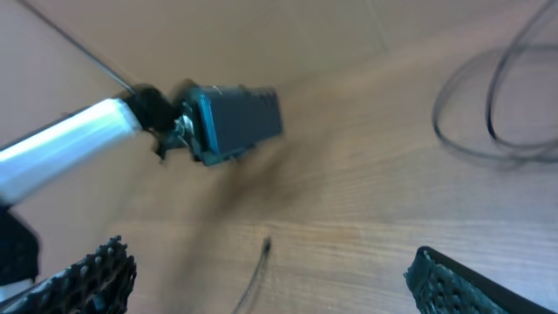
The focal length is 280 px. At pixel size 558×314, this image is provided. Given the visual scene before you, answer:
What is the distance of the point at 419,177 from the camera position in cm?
38.0

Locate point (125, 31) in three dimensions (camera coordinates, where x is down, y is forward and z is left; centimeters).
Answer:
(-33.0, 74.9, 40.4)

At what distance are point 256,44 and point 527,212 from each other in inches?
22.50

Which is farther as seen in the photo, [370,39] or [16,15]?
[16,15]

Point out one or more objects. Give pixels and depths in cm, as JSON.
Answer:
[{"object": "charger", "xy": [488, 113], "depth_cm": 37.0}]

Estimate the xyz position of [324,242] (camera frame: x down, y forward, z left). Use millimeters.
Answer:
(127, 412, -70)

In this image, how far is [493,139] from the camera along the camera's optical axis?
0.348 metres

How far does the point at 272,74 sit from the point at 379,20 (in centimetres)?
28.5

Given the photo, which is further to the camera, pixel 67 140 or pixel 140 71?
pixel 140 71

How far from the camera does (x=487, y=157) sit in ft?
1.118

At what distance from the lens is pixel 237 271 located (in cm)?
48.3

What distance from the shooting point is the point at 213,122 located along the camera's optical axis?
33.2 centimetres

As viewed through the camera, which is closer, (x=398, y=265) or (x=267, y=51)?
(x=398, y=265)

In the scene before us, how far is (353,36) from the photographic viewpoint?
0.568m

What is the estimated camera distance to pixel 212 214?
623mm

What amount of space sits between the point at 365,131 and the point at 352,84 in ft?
0.455

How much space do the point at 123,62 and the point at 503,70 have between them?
0.939m

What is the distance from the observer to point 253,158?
64.7 centimetres
